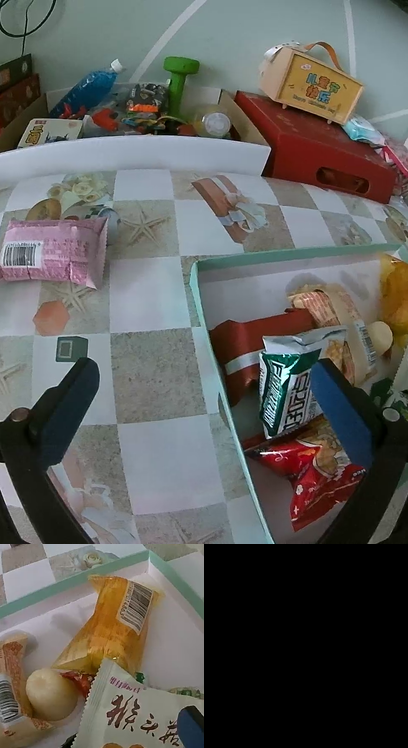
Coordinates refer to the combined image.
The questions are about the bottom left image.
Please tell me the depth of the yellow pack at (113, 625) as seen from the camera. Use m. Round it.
about 0.17 m
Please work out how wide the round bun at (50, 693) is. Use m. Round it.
about 0.04 m
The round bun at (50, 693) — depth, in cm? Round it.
about 16 cm
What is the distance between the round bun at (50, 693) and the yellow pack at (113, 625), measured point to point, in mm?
about 66 mm
